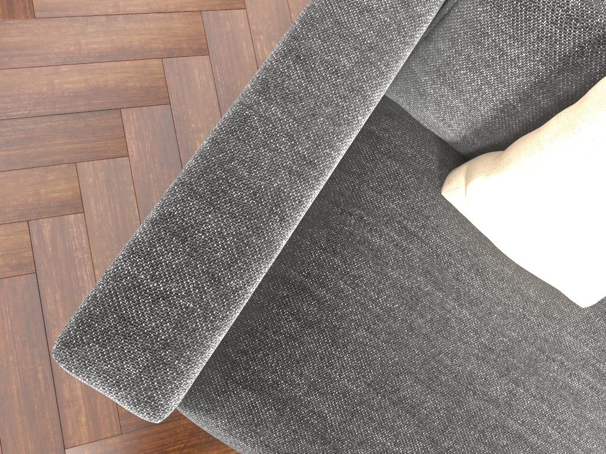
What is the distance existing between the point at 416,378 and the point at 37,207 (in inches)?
40.2

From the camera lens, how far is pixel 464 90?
42.9 inches

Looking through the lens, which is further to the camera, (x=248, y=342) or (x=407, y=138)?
(x=407, y=138)

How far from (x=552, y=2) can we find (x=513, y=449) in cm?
92

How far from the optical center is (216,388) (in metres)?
1.04

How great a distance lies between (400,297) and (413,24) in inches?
21.9

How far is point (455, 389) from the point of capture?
3.80 ft

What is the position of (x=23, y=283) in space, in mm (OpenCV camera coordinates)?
(-695, 112, 1307)

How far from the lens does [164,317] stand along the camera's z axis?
2.50ft

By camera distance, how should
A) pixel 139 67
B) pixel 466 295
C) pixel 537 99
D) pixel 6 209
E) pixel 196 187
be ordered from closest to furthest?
pixel 196 187 → pixel 537 99 → pixel 466 295 → pixel 6 209 → pixel 139 67

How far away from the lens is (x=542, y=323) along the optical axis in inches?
49.1

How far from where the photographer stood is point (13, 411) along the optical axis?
1.27 m

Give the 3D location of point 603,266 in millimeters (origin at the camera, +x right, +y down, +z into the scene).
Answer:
(647, 60, 1127)

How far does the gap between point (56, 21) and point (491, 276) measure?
1305mm

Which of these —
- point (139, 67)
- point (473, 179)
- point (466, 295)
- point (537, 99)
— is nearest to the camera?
point (537, 99)

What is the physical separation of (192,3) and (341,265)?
0.93m

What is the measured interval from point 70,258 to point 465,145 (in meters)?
1.01

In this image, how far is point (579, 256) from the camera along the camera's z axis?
1.14 m

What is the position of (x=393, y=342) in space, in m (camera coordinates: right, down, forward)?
(0.20, 0.23, 1.13)

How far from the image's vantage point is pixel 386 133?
1.22 metres

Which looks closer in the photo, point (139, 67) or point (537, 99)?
point (537, 99)

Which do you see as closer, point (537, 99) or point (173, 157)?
point (537, 99)

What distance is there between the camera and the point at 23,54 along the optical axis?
1378mm
